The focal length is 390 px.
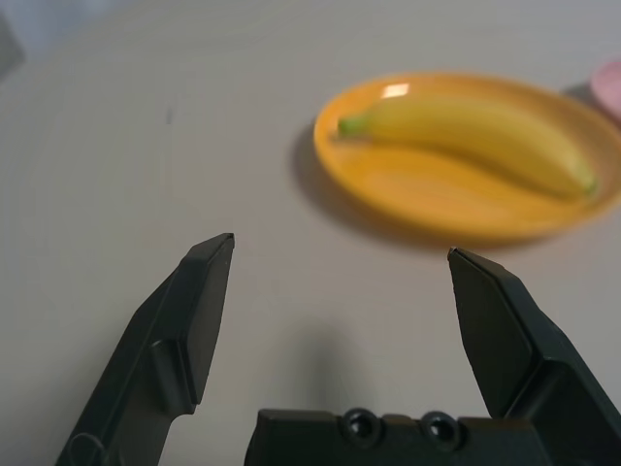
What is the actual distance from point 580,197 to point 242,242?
20.1 centimetres

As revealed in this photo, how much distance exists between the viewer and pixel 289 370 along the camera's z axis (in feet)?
0.541

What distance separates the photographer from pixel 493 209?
0.742 ft

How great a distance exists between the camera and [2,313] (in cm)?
19.4

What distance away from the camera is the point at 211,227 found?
0.228m

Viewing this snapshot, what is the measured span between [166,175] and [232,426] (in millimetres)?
179

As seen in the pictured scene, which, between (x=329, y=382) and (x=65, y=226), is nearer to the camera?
(x=329, y=382)

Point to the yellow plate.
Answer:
(437, 209)

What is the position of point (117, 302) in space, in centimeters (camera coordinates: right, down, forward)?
(-9.8, 3.4, 19.5)

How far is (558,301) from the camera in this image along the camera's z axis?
18.2cm

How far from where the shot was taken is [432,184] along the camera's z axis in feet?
0.802

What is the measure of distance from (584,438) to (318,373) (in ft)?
0.348

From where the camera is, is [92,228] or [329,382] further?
[92,228]

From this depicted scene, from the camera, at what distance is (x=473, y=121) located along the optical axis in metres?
0.267

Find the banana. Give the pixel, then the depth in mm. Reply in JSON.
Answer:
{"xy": [474, 136], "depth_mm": 262}

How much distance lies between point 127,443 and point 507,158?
261 mm

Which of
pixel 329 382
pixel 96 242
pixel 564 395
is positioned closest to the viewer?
pixel 564 395

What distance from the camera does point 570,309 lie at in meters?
0.178

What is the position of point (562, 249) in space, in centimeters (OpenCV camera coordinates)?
(13.6, 0.8, 20.5)
